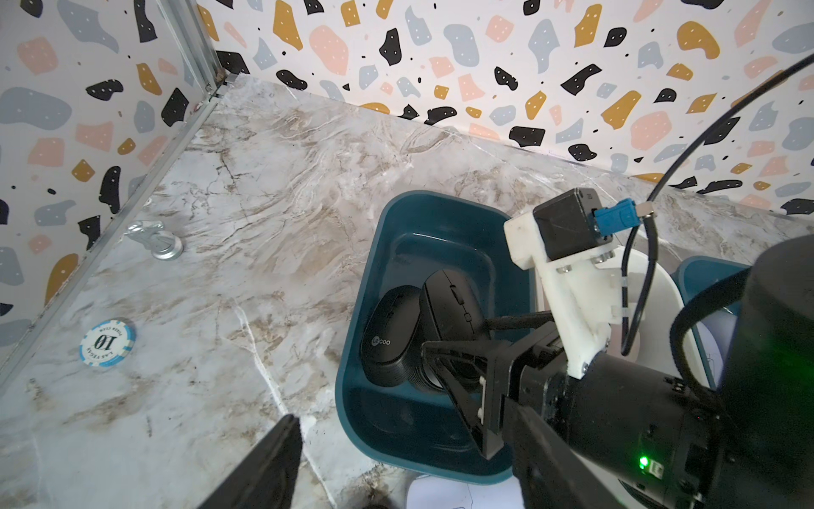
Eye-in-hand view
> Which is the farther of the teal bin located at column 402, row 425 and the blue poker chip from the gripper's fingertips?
The blue poker chip.
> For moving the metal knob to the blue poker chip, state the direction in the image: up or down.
Down.
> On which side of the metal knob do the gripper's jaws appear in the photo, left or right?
Right.
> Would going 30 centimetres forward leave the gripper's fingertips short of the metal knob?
Nope.
